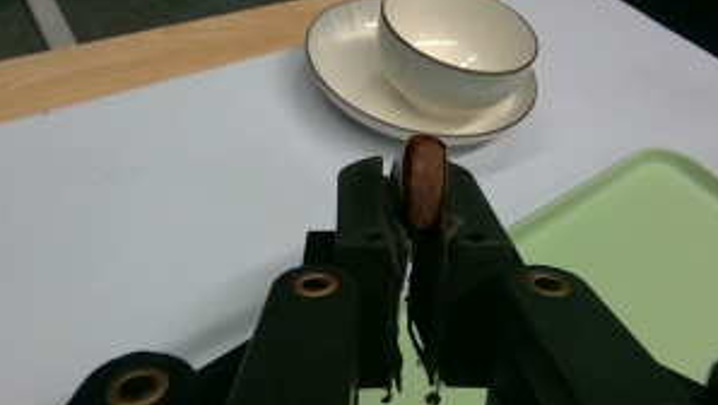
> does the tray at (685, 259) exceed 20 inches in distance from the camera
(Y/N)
N.
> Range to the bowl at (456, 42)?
About 40.7 centimetres.
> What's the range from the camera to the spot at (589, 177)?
About 39.1 centimetres.
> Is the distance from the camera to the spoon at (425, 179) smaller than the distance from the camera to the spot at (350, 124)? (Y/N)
Y.
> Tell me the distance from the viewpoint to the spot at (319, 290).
About 7.3 centimetres.
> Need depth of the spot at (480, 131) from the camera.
About 36.3 centimetres.
